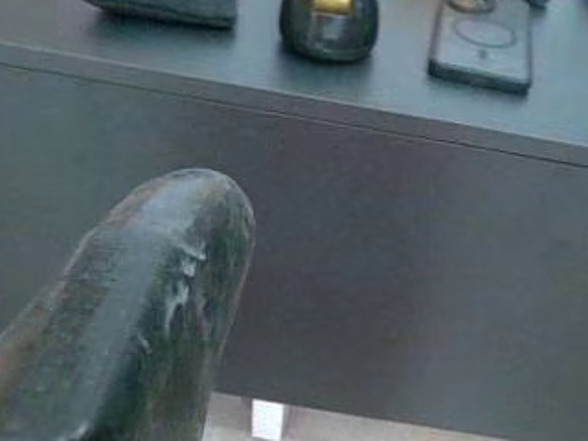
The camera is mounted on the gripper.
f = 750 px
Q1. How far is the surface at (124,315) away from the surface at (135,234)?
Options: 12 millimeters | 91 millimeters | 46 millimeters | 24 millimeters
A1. 12 millimeters

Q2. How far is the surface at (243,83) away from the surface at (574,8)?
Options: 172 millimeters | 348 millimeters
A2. 348 millimeters

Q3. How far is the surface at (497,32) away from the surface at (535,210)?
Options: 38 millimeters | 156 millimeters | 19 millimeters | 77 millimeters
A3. 156 millimeters

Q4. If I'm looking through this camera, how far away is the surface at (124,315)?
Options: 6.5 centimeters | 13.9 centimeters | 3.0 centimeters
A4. 6.5 centimeters

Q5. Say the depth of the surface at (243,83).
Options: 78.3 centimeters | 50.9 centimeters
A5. 50.9 centimeters

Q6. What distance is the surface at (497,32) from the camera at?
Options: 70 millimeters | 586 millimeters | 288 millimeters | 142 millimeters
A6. 586 millimeters

